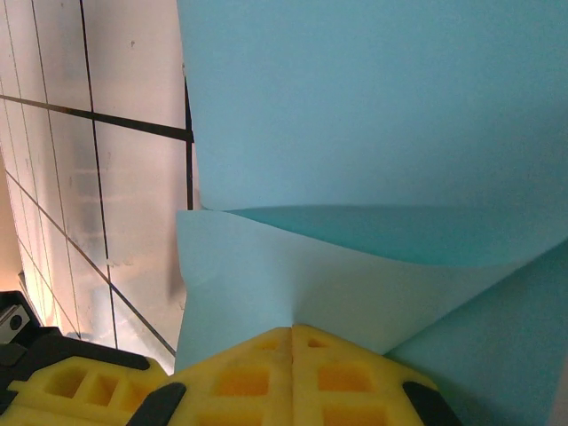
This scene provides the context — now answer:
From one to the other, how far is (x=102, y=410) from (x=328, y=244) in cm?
8.9

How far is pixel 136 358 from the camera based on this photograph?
12.5cm

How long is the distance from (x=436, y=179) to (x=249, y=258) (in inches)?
2.28

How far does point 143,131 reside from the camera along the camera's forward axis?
0.144m

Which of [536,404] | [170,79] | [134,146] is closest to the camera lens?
[536,404]

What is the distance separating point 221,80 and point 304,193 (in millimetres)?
42

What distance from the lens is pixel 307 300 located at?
0.288 feet

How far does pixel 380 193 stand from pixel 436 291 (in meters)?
0.021

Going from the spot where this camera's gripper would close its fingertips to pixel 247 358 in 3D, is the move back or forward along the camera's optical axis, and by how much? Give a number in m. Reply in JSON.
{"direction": "back", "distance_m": 0.020}

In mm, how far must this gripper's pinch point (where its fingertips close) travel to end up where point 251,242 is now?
30

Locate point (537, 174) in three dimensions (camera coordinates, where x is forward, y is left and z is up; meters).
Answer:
(0.050, -0.037, 0.006)

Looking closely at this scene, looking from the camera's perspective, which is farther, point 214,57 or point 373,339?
point 214,57

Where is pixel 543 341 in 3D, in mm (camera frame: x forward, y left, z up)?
(53, -40, -19)

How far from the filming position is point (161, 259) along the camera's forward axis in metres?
0.153

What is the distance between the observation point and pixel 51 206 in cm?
30.4

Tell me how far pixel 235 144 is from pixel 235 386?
0.062 m

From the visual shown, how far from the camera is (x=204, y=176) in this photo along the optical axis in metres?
0.113

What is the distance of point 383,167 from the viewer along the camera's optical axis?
0.068 m

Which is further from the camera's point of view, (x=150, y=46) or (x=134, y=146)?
(x=134, y=146)

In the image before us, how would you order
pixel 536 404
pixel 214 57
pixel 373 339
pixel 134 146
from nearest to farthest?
pixel 536 404 < pixel 373 339 < pixel 214 57 < pixel 134 146

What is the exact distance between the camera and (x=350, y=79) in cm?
6.9

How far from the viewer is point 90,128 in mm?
191

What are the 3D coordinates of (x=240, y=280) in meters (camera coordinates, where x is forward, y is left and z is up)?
(0.107, 0.013, -0.020)

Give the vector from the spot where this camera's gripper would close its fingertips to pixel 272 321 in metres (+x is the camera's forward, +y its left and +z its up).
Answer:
(0.007, 0.005, 0.004)

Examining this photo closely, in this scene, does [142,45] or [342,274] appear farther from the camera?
[142,45]

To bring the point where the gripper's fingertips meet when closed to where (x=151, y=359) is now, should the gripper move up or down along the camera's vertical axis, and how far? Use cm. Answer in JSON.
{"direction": "down", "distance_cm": 1.8}
